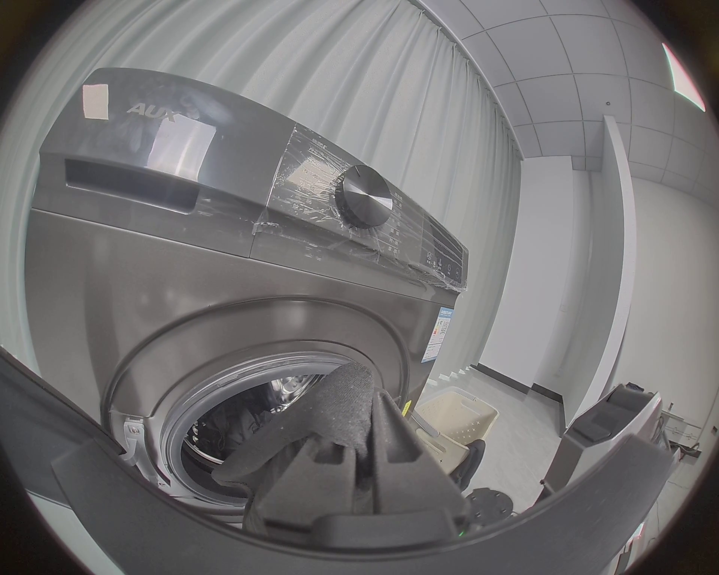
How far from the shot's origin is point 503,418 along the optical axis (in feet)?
3.604

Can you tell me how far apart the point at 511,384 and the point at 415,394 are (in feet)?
7.571

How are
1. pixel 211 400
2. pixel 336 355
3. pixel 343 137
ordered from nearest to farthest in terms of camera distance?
1. pixel 211 400
2. pixel 336 355
3. pixel 343 137

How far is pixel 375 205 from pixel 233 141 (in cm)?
12.9

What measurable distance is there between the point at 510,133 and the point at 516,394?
10.004 feet

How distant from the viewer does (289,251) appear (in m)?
0.151

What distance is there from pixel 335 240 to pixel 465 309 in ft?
5.321

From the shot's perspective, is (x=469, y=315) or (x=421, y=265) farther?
(x=469, y=315)

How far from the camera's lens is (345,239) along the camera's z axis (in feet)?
0.571

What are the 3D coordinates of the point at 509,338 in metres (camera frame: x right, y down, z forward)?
(1.743, 0.611, 1.868)

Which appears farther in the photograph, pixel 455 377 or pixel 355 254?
pixel 455 377

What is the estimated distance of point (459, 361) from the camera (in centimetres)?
173.9

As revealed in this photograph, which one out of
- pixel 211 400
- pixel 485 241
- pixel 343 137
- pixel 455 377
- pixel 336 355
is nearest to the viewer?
pixel 211 400

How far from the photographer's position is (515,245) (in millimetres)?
1953

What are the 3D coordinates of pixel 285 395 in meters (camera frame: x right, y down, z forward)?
(-0.228, 0.336, 0.521)

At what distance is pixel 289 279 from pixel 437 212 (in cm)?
108.4

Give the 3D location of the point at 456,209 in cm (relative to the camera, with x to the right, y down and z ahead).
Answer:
(62.6, -49.3, 112.9)

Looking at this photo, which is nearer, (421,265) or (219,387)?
(219,387)

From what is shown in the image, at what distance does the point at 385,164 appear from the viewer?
0.806 m

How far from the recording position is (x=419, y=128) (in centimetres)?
84.5

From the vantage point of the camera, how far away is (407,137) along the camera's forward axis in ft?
2.665

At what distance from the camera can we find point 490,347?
2.028m

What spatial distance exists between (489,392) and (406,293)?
80.31 inches
